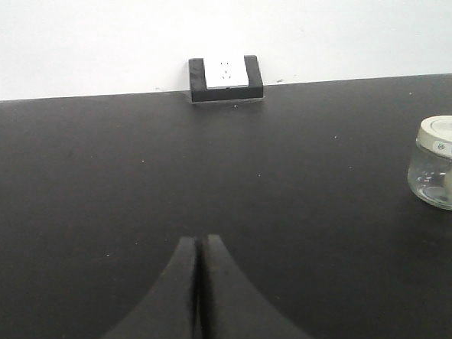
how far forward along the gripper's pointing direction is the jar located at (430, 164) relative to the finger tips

Close to 10in.

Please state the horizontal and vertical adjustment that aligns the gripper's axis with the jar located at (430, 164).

Go 9in right and 3in down.

